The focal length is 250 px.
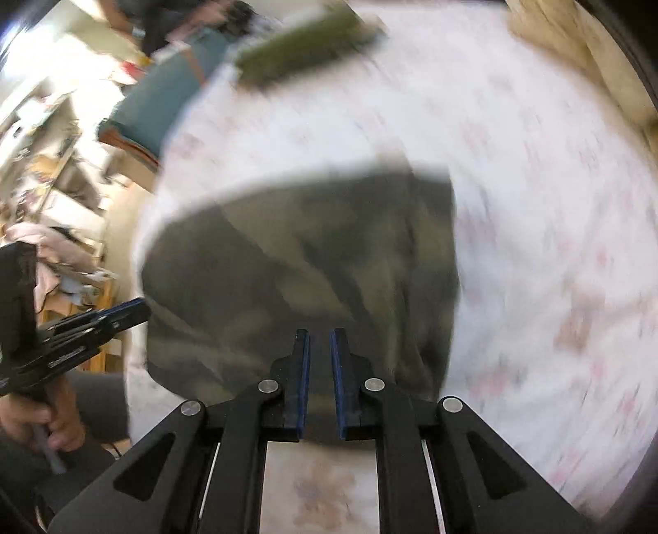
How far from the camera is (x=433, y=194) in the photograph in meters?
0.194

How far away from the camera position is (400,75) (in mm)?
258

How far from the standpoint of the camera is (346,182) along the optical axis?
23.0 cm

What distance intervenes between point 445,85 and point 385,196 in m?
0.198

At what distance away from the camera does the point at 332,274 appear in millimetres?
206

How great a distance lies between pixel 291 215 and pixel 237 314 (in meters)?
0.106

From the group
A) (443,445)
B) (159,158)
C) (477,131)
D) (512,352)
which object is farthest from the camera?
(159,158)

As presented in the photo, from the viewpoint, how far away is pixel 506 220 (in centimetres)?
15.6

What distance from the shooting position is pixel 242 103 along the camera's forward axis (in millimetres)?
387

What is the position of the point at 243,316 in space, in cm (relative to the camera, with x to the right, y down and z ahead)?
(-7.0, 3.9, 22.2)

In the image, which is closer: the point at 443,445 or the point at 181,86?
the point at 443,445

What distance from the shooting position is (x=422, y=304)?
0.558 ft

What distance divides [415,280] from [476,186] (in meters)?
0.100

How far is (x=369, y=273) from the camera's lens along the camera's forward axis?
192 millimetres

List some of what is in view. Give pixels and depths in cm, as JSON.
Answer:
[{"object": "teal chair", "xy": [164, 102], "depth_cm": 44.1}]

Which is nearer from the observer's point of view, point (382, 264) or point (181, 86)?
point (382, 264)

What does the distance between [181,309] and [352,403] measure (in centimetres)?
23.8

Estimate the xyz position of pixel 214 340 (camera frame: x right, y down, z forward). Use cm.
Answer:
(-10.3, 6.5, 22.6)
